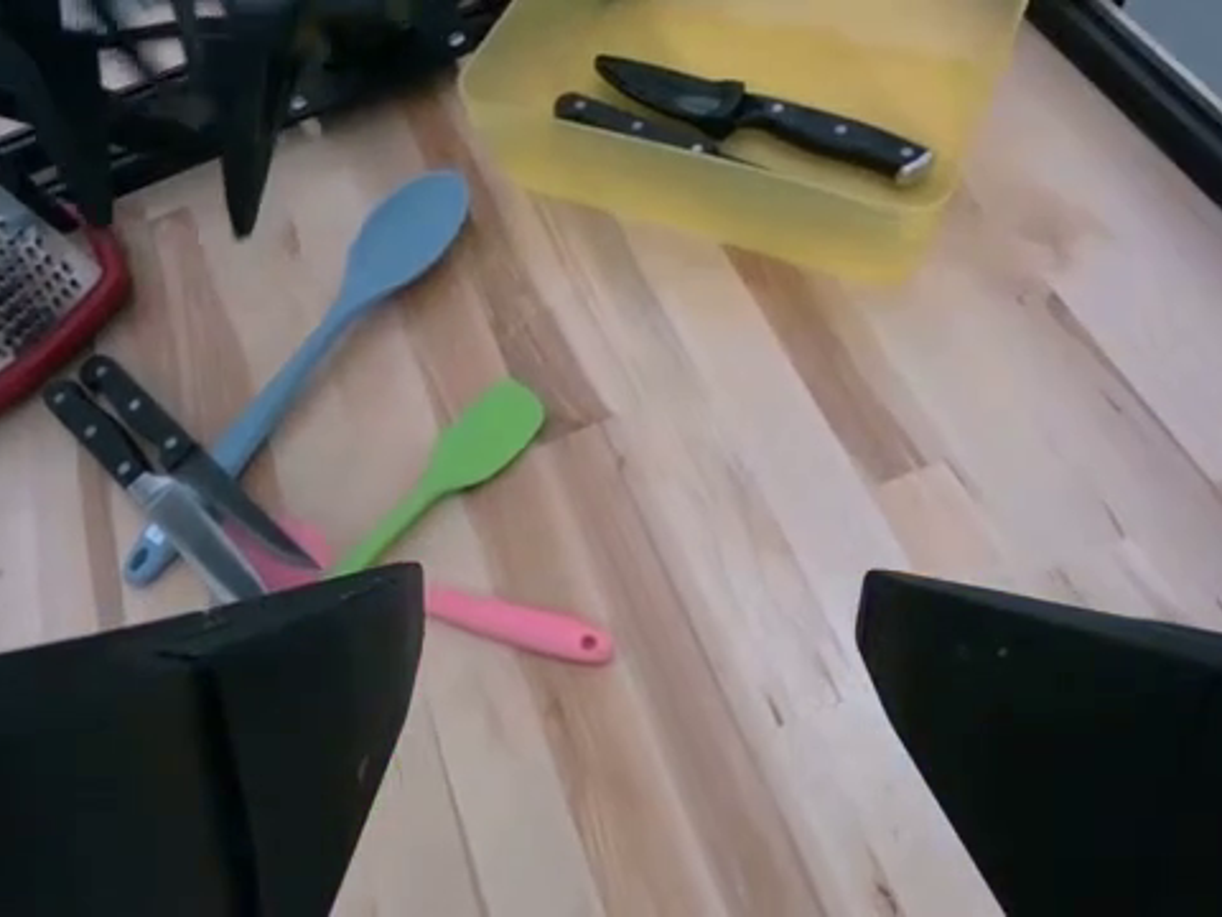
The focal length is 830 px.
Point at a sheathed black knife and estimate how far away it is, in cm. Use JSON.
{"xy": [709, 103], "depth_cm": 46.5}
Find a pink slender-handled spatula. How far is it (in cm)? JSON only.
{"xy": [540, 632], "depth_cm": 36.1}
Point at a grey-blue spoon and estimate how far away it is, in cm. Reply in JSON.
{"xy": [416, 220], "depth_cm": 46.1}
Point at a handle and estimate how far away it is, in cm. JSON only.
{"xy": [87, 421], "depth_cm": 43.6}
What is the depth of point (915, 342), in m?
0.402
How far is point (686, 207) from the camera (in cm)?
43.3
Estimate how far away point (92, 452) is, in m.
0.428
